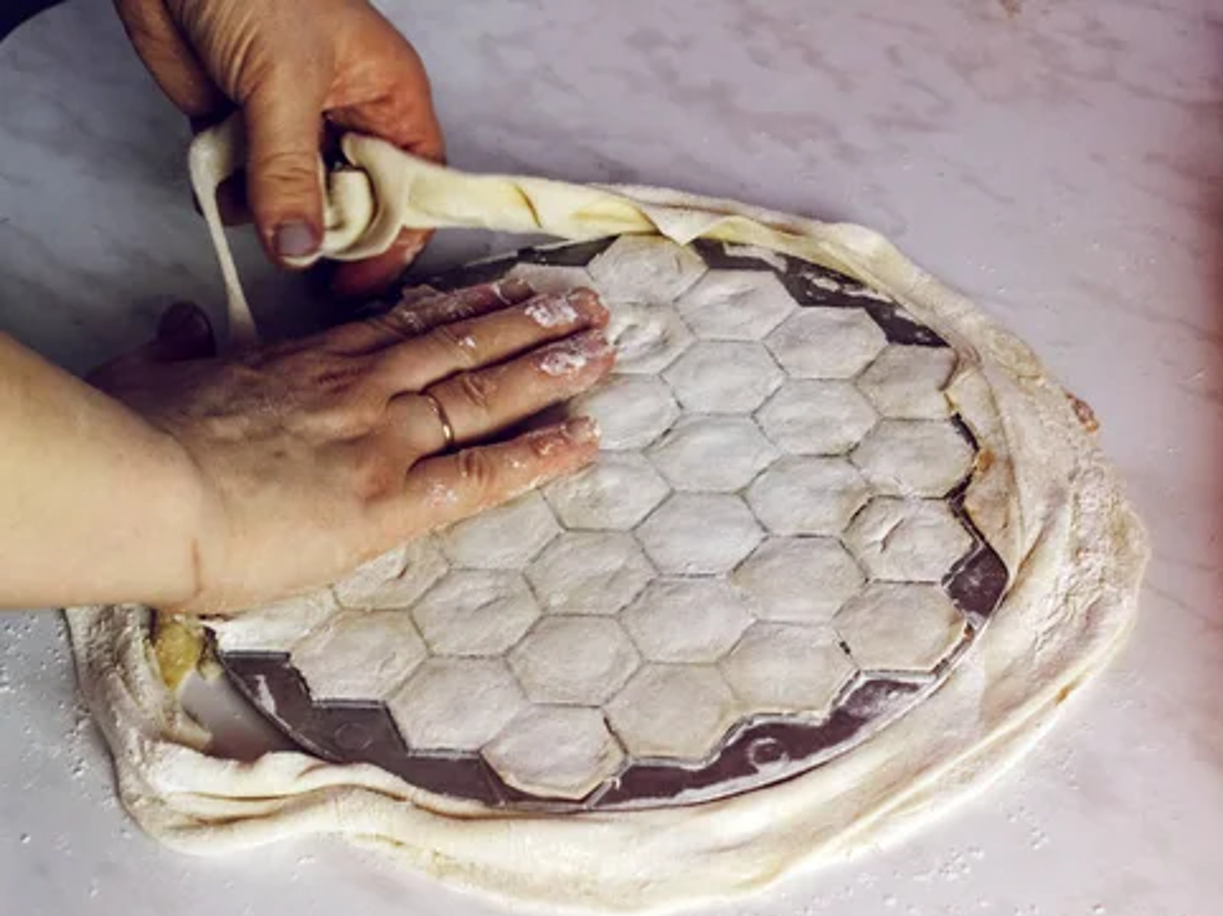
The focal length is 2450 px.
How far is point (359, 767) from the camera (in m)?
0.770
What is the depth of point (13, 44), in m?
1.080
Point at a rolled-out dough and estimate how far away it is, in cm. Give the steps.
Position in the image: (686, 539)
Opposite edges: (107, 737), (1097, 447)
Span in the image = √((1097 - 107)² + (737 - 447)²) = 1032 px
Real span ≈ 33.9 cm
Depth = focal length · real span / span in the image = 2450 · 33.9 / 1032 = 80.5 cm
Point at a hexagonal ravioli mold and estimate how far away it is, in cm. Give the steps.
Position in the image: (696, 544)
Opposite edges: (399, 772), (940, 346)
Span in the image = √((940 - 399)² + (772 - 346)²) = 689 px
Real span ≈ 23.2 cm
Depth = focal length · real span / span in the image = 2450 · 23.2 / 689 = 82.5 cm
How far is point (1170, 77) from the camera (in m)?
1.055
